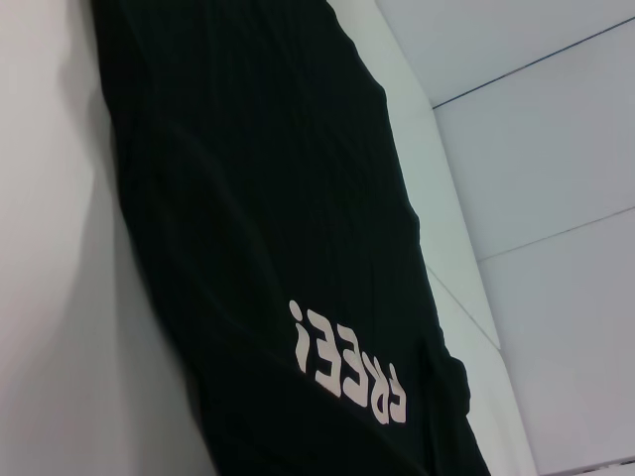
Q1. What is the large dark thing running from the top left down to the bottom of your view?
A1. Dark fabric, likely a shirt

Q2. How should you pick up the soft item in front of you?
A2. Pinch a fold of the cloth and lift gently

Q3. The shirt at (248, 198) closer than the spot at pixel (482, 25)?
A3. yes

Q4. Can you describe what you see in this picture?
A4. A dark piece of fabric, apparently a shirt, with light printed lettering lies on a white surface beside pale panels.

